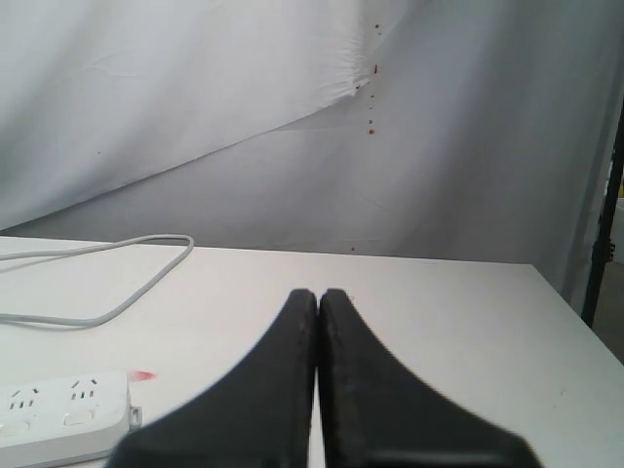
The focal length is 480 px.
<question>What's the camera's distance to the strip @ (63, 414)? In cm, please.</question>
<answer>34.7</answer>
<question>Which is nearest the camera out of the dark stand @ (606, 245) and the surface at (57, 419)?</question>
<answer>surface at (57, 419)</answer>
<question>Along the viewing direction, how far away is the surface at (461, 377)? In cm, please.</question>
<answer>44.8</answer>
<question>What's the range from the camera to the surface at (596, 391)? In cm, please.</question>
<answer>43.8</answer>
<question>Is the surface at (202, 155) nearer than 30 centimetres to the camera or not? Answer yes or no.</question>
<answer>No</answer>
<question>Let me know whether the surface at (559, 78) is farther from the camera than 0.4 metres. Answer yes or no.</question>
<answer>Yes</answer>
